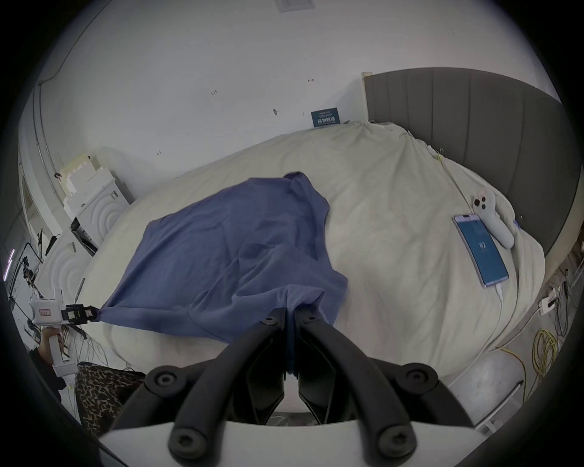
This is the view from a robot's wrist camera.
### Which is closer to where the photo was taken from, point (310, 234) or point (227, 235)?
point (310, 234)

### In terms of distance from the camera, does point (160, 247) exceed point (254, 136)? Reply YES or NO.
NO.

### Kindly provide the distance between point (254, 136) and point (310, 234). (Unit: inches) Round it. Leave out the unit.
41

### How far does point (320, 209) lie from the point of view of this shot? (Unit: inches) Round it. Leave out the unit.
13

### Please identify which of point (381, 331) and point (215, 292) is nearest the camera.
point (381, 331)

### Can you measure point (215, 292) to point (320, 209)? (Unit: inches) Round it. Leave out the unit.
10

